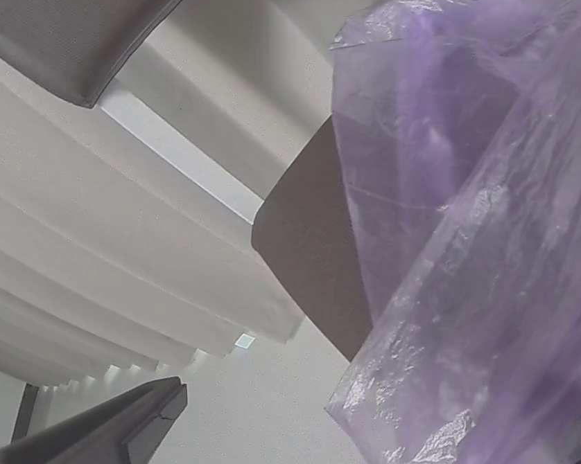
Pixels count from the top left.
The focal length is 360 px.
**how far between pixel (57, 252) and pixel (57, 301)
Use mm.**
Straight line: 241 mm.

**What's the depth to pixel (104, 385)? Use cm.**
Depth: 132.9 cm.

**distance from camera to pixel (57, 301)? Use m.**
Looks like 0.840 m.

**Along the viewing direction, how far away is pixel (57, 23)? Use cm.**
The camera is 21.6 cm from pixel (57, 23).

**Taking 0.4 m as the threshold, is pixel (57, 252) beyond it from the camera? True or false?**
True.

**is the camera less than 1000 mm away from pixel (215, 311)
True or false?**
True.

